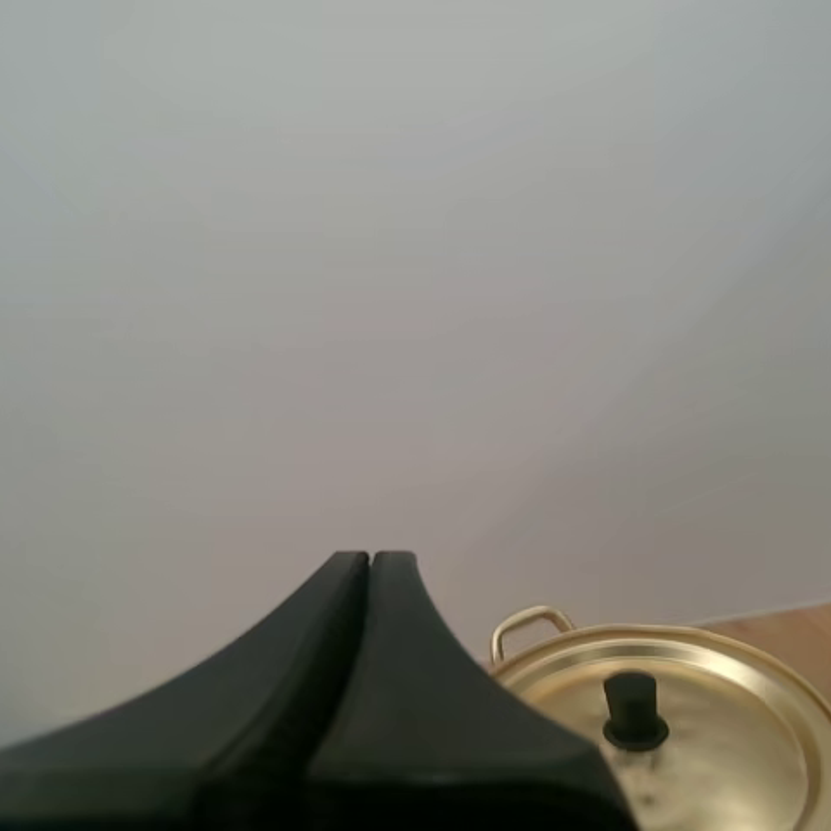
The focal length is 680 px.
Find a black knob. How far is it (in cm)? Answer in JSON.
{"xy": [634, 727], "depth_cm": 28.8}
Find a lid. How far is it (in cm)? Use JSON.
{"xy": [715, 740], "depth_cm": 28.6}
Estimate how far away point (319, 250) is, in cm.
44.7
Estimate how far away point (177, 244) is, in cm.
44.4
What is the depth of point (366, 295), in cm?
45.4
